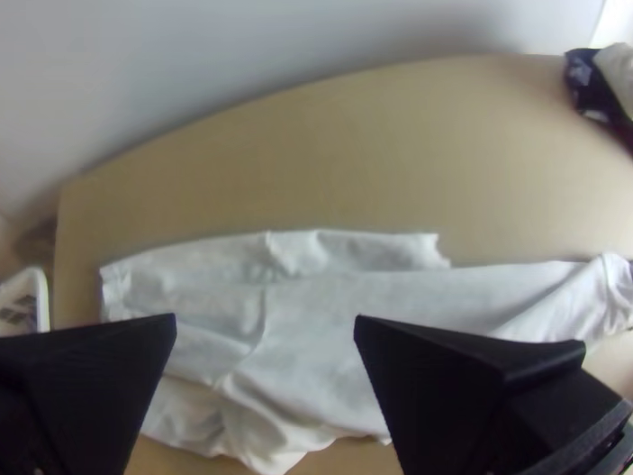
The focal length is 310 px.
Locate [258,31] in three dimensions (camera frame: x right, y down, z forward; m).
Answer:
(-0.081, -0.345, 0.430)

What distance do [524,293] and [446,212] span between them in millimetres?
136

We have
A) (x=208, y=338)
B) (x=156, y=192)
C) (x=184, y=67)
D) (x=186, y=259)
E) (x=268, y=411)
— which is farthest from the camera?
(x=184, y=67)

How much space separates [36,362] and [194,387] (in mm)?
305

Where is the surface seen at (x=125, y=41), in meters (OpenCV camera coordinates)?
(-0.284, -0.319, 0.349)

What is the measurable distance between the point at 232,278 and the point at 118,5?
0.435 metres

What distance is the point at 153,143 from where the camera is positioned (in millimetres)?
425

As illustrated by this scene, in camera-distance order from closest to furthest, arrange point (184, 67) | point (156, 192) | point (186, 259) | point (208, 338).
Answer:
point (208, 338)
point (186, 259)
point (156, 192)
point (184, 67)

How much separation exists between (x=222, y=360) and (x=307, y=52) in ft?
1.693

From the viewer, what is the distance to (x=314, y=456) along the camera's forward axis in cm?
25.8

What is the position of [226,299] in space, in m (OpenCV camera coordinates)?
(-0.097, 0.068, 0.323)

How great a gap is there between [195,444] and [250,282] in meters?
0.196

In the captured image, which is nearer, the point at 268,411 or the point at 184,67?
the point at 268,411

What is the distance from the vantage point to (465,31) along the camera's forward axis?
51.6cm

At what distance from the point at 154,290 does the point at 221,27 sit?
41.6cm

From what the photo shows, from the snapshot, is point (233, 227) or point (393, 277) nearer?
point (393, 277)

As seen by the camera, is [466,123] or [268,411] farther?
[466,123]

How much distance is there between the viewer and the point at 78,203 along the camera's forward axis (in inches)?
15.74

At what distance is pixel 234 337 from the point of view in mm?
307

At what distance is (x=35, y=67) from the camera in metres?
0.292

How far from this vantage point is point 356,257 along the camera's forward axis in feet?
1.081

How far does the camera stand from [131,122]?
0.493 metres

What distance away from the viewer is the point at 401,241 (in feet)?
1.082
